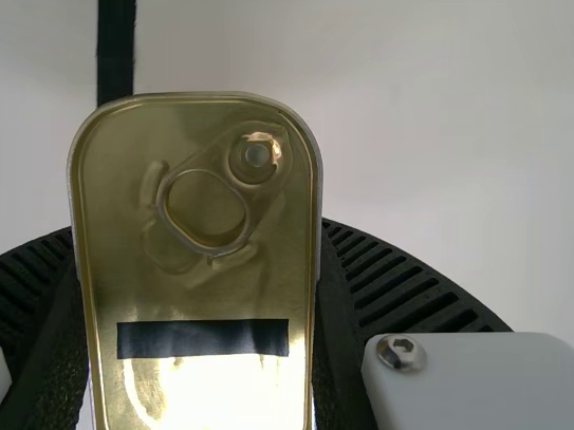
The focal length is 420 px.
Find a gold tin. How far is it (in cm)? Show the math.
Pixel: (195, 187)
Endpoints: (79, 274), (317, 274)
Size in the image = 317 - 79 = 238 px
True size ≈ 5.2 cm
Distance from the camera = focal length * true size / size in the image = 420 * 5.2 / 238 = 9.2 cm
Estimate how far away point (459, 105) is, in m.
0.219
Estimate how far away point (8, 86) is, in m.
0.209
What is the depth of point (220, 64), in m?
0.211
